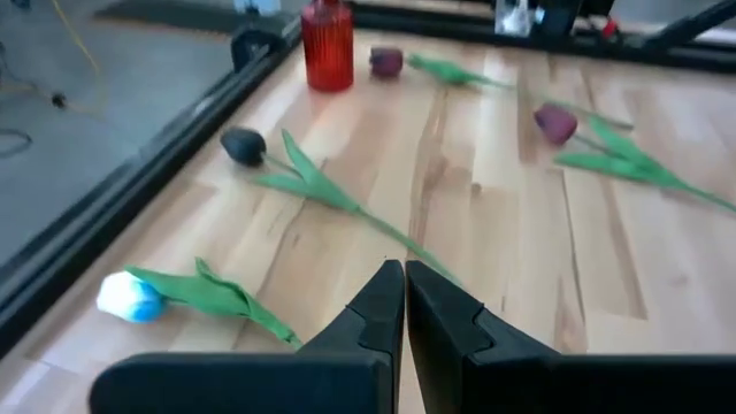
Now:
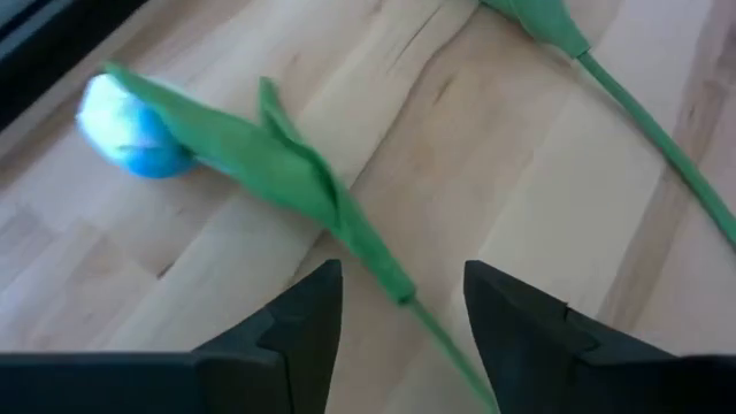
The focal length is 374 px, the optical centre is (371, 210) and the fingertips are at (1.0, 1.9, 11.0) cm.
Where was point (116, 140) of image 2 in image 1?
[128, 301]
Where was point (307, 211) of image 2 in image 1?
[231, 309]
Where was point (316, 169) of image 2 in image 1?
[234, 290]
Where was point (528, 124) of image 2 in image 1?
[339, 247]
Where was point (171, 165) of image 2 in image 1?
[156, 310]
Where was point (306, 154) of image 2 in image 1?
[227, 284]
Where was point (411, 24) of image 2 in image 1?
[273, 214]
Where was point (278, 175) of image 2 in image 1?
[214, 296]
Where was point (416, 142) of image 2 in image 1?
[286, 270]
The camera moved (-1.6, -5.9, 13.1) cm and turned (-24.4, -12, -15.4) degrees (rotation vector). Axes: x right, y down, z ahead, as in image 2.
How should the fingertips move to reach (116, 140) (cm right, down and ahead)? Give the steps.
In image 1: (128, 301)
Lens distortion: small
Corrected for the turn = (128, 301) rotated by (24.4, 12, 15.4) degrees = (230, 87)
Shift in x = 230 − 116 = 114 px
Pixels from centre = 230 − 371 = -141 px
Depth = (focal length × move right − pixels from centre × move ahead) ÷ shift = (374 × (-1.6) − (-141) × 13.1) ÷ 114 = (-598.4 − (-1847.1)) ÷ 114 = 1248.7 ÷ 114 = 11.0 cm
Right of the camera = (x − centre x) × depth ÷ focal length = (116 − 371) × 11.0 ÷ 374 = -7.5 cm
Down from the camera = (y − centre y) × depth ÷ focal length = (140 − 210) × 11.0 ÷ 374 = -2.1 cm
Offset = (right, down, depth) − fingertips = (-7.5, -2.1, 11.0) − (1.0, 1.9, 11.0) = (-8.5, -4.0, 0.0) cm
Would closing now pinch that exact spot? no
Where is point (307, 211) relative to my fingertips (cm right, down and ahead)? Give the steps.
In image 1: (231, 309)
Lens distortion: small
Corrected for the turn = (231, 309) rotated by (24.4, 12, 15.4) degrees = (316, 119)
Shift in y = 119 − 211 = -92 px
Pixels from centre = 119 − 210 = -91 px
Depth = (focal length × move down − pixels from centre × move ahead) ÷ shift = (374 × (-5.9) − (-91) × 13.1) ÷ (-92) = (-2206.6 − (-1192.1)) ÷ (-92) = -1014.5 ÷ (-92) = 11.0 cm
Right of the camera = (x − centre x) × depth ÷ focal length = (307 − 371) × 11.0 ÷ 374 = -1.9 cm
Down from the camera = (y − centre y) × depth ÷ focal length = (211 − 210) × 11.0 ÷ 374 = 0.0 cm
Offset = (right, down, depth) − fingertips = (-1.9, 0.0, 11.0) − (1.0, 1.9, 11.0) = (-2.9, -1.9, 0.0) cm
Would closing now pinch that exact spot? maybe
